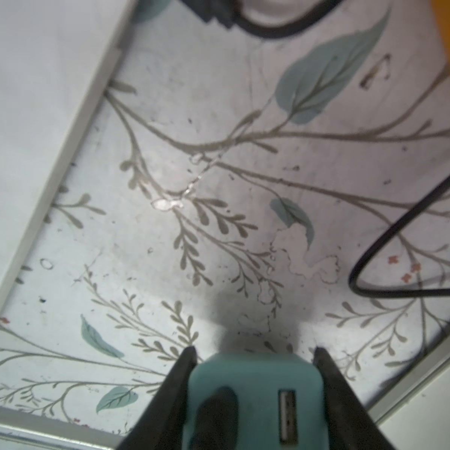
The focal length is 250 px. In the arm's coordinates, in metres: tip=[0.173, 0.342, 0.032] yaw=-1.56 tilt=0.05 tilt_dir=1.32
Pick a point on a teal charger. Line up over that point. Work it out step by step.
Teal charger: pixel (276, 385)
Going straight down, the gripper lands at: (258, 325)
Error right in the image ≈ 0.006 m
Error up in the image ≈ 0.017 m (measured parallel to the ground, though from here the point appears below the landing spot)
Image right, in the arm's axes = (cos(yaw), sin(yaw)) = (cos(-1.56), sin(-1.56)) = (0.011, -1.000)
Image up, in the arm's axes = (-sin(yaw), cos(yaw)) = (1.000, 0.011)
Move = error right · image right + error up · image up = 0.006 · (0.011, -1.000) + 0.017 · (1.000, 0.011) = (0.017, -0.006) m
Goal = tip + move = (0.173, 0.342) + (0.017, -0.006) = (0.190, 0.336) m
Distance to move = √(0.017² + (-0.006)²) = 0.018 m
Already lined up (within 0.02 m)? 0.018 < 0.02, so yes
